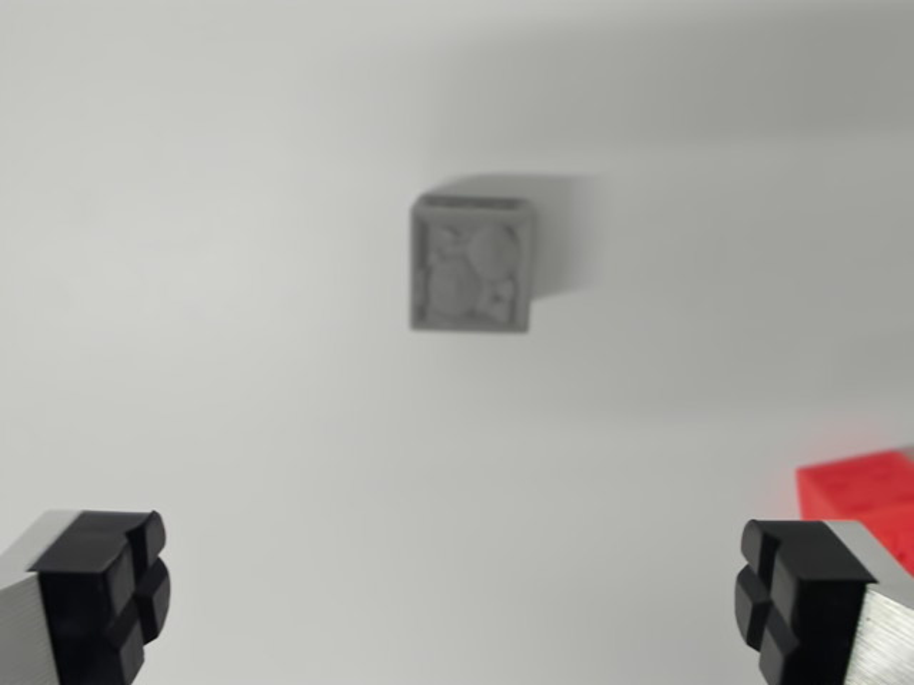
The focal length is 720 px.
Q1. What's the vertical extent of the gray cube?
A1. 5.3 cm

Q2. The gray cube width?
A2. 5.1 cm

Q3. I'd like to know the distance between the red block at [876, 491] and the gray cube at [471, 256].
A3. 23.3 cm

